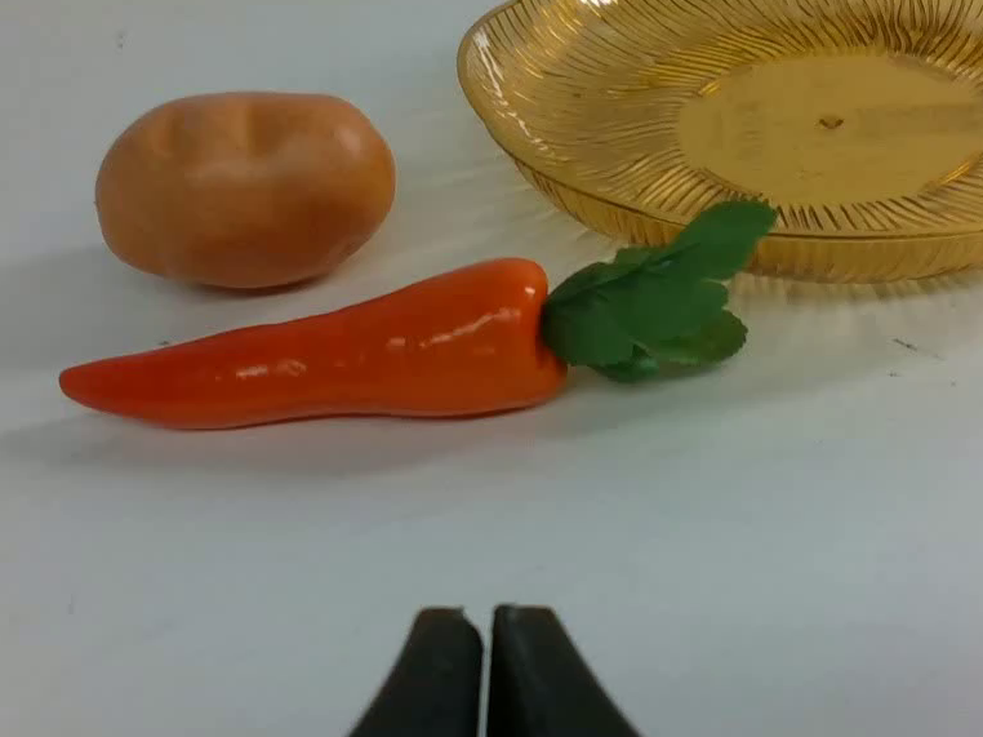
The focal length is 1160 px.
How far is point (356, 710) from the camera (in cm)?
25.9
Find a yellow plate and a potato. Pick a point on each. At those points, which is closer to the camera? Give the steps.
Yellow plate: pixel (965, 85), depth ≈ 41.4 cm
Potato: pixel (249, 176), depth ≈ 34.3 cm
Depths: 34.3 < 41.4
Answer: potato
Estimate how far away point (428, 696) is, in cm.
9.4
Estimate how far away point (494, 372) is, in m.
0.307
